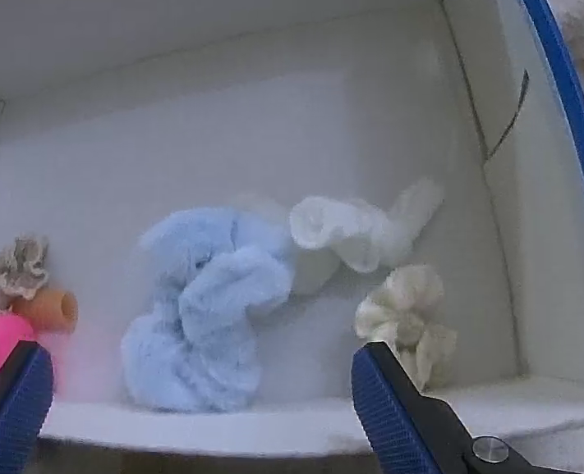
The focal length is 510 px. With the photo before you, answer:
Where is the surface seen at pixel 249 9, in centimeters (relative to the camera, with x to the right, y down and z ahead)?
(-2.2, -13.3, 27.4)

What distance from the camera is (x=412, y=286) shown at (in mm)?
205

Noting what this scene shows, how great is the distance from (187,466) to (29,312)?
0.13 meters

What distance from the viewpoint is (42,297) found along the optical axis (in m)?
0.26

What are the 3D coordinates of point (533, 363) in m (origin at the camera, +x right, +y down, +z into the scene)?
(0.109, 0.056, 0.202)

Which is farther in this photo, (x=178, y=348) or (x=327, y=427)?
(x=178, y=348)

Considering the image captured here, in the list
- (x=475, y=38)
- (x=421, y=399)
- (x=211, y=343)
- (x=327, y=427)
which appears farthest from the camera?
(x=475, y=38)

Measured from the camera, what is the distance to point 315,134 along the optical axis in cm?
26.9

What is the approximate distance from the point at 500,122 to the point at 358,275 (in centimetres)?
10.0

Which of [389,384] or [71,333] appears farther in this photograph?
[71,333]

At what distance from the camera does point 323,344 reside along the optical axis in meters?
0.24

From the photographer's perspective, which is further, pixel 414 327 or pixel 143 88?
pixel 143 88

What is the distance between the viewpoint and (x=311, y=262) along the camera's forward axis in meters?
0.23

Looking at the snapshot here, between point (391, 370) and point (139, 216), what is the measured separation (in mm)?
210

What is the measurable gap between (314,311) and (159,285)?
0.08 m

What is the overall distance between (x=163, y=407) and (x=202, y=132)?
0.527ft

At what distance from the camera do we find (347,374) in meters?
0.23

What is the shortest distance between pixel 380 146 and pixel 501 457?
0.659 ft

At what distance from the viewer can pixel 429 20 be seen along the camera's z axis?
0.27 meters

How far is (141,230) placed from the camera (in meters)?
0.28

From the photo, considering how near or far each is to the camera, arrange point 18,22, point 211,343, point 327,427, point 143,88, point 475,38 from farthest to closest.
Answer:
point 143,88, point 18,22, point 475,38, point 211,343, point 327,427

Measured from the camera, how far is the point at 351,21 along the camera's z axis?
0.925 feet

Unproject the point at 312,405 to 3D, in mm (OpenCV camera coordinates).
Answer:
(10, 72, 210)
